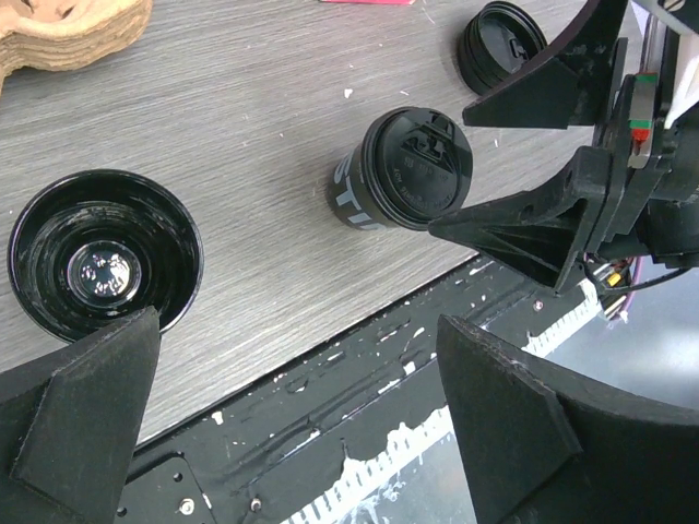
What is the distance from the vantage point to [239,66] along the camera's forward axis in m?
0.382

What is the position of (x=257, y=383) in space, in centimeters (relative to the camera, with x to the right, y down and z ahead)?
(-7.3, 9.6, 36.5)

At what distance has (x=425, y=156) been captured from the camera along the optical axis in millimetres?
336

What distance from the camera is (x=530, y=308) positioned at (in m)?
0.515

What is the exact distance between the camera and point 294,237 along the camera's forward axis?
15.38 inches

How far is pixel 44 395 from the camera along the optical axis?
0.079m

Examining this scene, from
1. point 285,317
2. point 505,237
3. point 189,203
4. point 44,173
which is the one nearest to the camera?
point 505,237

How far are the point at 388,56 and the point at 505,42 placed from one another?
134 mm

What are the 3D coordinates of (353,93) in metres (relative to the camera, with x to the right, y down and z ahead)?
(0.003, -0.155, 0.436)

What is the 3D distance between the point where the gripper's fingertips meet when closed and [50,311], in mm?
143

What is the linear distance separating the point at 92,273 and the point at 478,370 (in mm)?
258

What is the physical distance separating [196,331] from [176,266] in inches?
3.69

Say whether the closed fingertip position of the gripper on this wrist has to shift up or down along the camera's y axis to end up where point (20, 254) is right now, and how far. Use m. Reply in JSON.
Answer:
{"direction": "up", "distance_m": 0.022}

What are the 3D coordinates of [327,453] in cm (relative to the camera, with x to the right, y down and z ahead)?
(-1.9, 15.5, 38.0)

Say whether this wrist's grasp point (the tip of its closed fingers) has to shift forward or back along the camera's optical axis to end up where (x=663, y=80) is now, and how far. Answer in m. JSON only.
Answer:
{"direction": "forward", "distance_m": 0.049}

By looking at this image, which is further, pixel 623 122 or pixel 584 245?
pixel 584 245

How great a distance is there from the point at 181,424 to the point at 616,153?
0.313 m

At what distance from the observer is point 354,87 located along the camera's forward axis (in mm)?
438

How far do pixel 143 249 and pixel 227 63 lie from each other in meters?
0.179

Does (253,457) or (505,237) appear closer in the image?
(505,237)

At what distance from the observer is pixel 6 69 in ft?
0.832

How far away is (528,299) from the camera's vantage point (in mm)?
515

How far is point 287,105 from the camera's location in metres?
0.401

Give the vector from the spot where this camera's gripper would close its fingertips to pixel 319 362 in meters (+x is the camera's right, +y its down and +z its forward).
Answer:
(-0.009, 0.065, 0.241)

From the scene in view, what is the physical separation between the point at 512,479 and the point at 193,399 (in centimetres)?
28.3

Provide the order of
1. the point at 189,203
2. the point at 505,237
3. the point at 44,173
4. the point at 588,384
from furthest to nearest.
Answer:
the point at 189,203 → the point at 44,173 → the point at 505,237 → the point at 588,384
